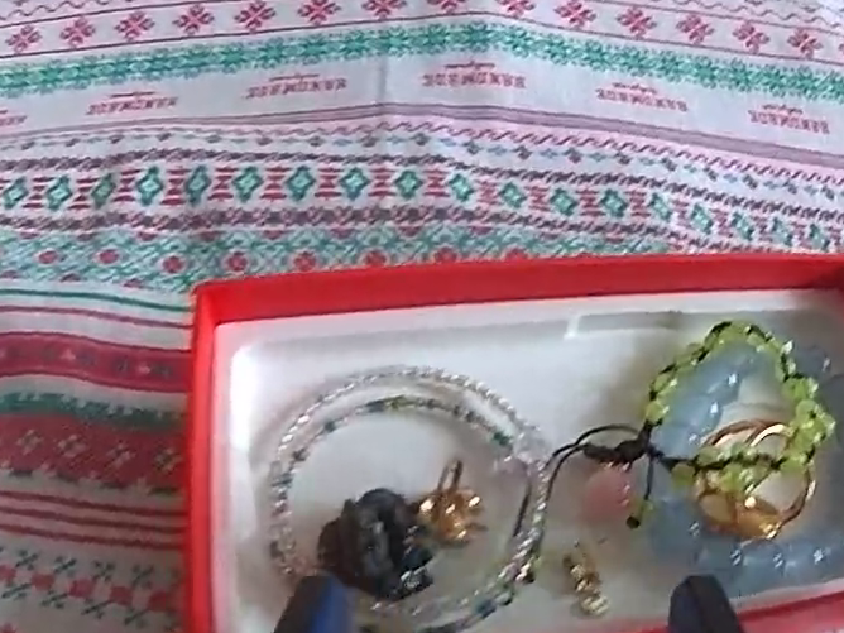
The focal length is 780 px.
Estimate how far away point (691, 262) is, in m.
0.193
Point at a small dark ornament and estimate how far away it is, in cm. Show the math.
Location: (372, 550)
Edges: (352, 499), (395, 600)
Span in the image = √((395 − 352)² + (600 − 499)²) = 110 px
Real span ≈ 2.3 cm
Depth = focal length × real span ÷ span in the image = 780 × 2.3 ÷ 110 = 16.3 cm
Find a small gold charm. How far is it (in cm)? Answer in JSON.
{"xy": [583, 572], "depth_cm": 17.1}
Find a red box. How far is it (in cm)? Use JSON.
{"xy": [569, 276], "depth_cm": 19.1}
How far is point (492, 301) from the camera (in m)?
0.195
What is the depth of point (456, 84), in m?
0.293
